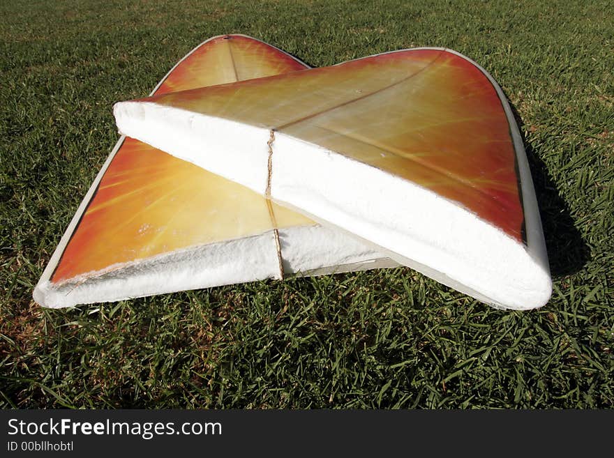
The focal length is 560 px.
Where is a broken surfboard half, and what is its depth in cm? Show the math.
Location: (376, 159)
Edge pixels: (118, 104), (540, 222)
Size in the image = √((540 − 118)² + (222 − 104)²) = 438 px
True size ≈ 48.0 cm
Distance = focal length × true size ÷ size in the image = 560 × 48.0 ÷ 438 = 61.4 cm
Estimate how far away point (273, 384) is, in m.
0.593
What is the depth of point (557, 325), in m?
0.632
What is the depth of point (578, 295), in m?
0.656
